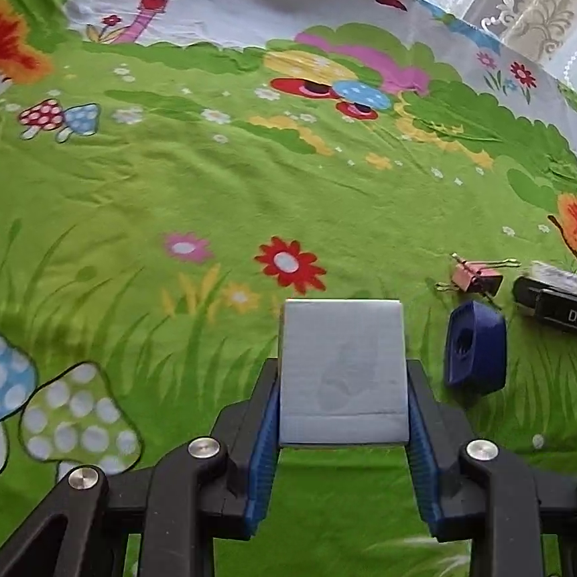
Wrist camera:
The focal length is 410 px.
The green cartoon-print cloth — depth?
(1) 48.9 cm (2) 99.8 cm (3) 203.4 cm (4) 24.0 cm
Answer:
4
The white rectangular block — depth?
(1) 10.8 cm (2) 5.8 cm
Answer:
1
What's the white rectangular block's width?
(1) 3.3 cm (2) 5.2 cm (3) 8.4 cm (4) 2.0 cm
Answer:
1
